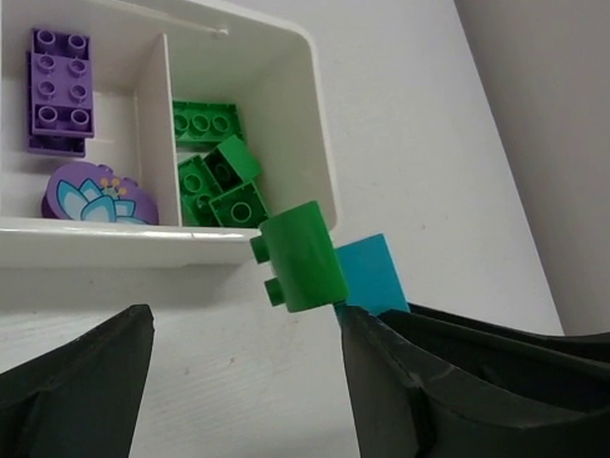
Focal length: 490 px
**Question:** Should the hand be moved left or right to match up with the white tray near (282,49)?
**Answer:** right

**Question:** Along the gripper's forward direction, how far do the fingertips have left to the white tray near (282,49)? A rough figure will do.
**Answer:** 22 centimeters

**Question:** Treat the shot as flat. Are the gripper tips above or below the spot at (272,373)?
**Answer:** above

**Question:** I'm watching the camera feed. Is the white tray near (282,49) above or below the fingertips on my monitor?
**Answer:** above

